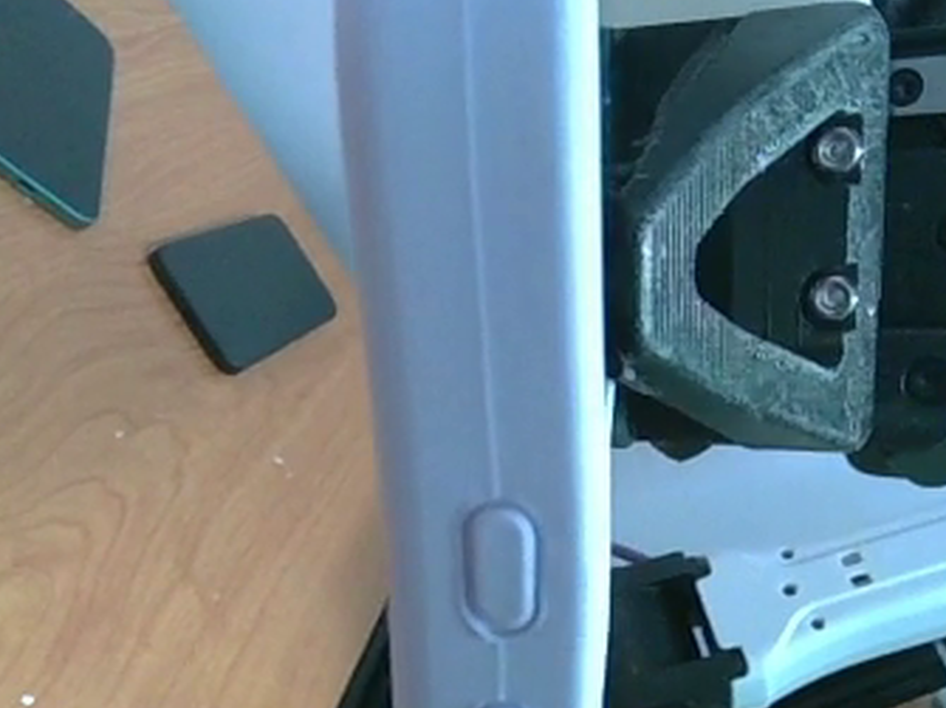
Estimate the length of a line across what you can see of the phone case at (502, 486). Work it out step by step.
Physical size ≈ 1.3 cm
Endpoints: (381, 489), (607, 485)
Size in the image = √((607 − 381)² + (489 − 485)²) = 226 px
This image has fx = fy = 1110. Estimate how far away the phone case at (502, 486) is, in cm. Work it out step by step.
Distance = focal length × physical size ÷ size in the image = 1110 × 1.3 ÷ 226 = 6.4 cm
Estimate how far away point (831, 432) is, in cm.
16.5
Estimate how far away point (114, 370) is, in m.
0.46
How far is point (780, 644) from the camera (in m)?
0.46
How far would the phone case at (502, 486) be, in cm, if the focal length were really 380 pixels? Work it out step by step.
Distance = focal length × physical size ÷ size in the image = 380 × 1.3 ÷ 226 = 2.2 cm
